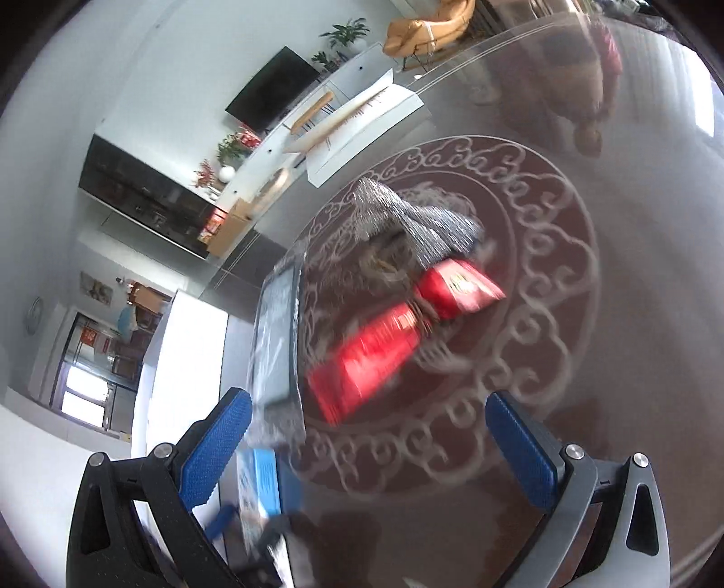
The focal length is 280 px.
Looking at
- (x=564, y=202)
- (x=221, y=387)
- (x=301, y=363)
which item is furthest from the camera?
(x=221, y=387)

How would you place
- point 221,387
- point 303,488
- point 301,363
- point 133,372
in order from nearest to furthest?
point 303,488 → point 301,363 → point 221,387 → point 133,372

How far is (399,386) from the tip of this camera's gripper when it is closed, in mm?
67

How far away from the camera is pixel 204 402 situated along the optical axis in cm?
35.0

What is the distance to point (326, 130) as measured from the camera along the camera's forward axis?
0.40 m

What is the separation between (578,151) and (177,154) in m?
3.65

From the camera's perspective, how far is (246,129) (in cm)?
228.4

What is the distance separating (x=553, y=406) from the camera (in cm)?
12.0

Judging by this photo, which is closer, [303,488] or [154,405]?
[303,488]

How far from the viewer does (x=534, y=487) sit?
6.2 cm

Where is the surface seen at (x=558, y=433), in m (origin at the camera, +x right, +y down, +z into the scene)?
(0.102, 0.065, 0.112)

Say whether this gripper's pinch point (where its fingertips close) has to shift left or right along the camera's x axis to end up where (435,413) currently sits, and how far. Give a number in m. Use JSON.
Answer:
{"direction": "right", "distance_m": 0.043}

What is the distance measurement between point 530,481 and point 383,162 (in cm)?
35.7

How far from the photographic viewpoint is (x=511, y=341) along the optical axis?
151mm

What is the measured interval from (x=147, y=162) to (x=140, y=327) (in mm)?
2583

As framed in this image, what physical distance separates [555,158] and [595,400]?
0.19 meters

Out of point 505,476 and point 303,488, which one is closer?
point 505,476

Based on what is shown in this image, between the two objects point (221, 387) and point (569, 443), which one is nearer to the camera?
point (569, 443)

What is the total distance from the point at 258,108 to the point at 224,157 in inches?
26.79

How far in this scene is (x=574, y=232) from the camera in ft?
0.47

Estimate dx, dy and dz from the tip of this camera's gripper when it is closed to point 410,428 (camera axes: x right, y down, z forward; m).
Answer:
(0.028, 0.041, 0.043)

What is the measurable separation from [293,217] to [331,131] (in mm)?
168

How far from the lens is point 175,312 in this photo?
0.38 metres

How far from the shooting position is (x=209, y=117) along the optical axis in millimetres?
2117

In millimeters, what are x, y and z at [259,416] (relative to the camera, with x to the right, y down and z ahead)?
(-120, 118, 282)

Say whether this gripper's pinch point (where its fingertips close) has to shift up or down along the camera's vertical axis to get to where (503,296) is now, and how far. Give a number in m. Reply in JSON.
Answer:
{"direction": "up", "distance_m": 0.046}

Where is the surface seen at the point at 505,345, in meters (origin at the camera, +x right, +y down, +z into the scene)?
(0.084, 0.020, 0.153)
